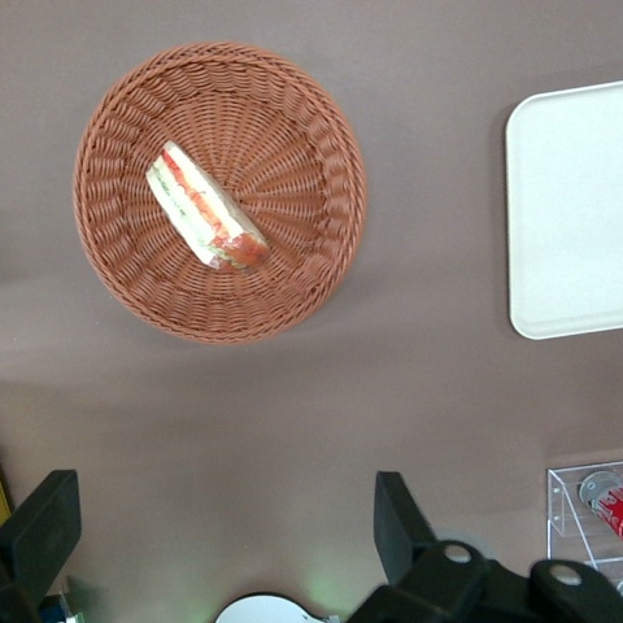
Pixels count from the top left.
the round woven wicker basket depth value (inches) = 20
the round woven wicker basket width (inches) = 11
